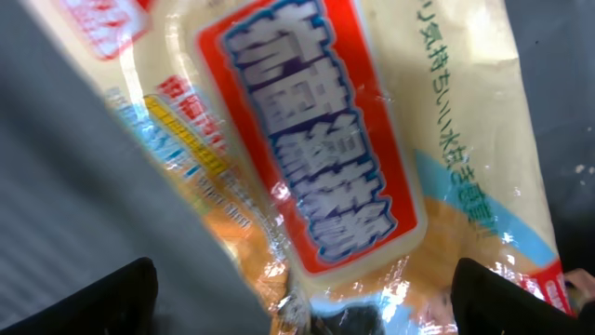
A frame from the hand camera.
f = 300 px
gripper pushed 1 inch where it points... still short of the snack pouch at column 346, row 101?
no
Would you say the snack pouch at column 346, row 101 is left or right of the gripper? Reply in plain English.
My answer: right.
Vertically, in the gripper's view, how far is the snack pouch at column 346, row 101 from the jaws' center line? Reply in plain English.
That's 2.0 inches up, gripper frame.
